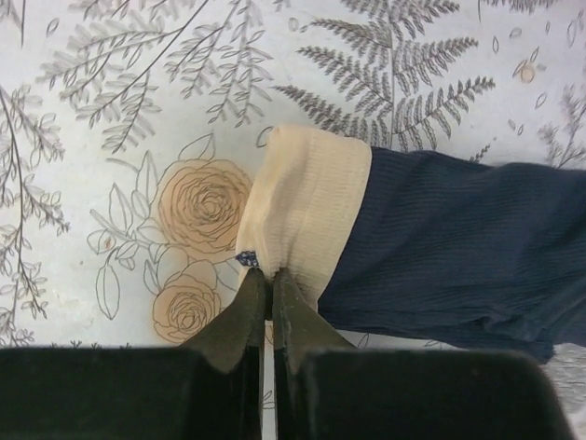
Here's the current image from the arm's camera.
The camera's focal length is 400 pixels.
Within 0.044 metres, is the end effector aimed at the navy cloth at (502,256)?
No.
Estimate depth: the navy cloth. (in m) A rough figure will do.
0.16 metres.
